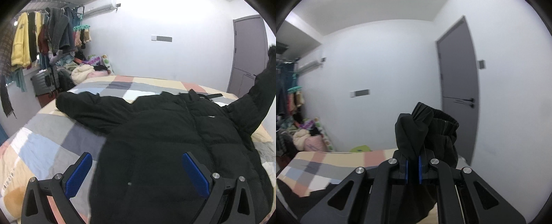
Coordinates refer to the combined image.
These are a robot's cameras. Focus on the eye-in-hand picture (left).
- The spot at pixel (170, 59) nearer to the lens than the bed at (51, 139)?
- no
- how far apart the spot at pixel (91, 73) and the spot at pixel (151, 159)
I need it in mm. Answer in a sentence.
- Measured in 3D, the distance from the spot at pixel (91, 73) to the spot at pixel (151, 159) is 1791 mm.
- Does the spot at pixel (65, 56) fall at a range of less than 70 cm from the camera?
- no
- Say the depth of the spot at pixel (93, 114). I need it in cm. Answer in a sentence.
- From where the picture was taken, the spot at pixel (93, 114) is about 37.1 cm away.
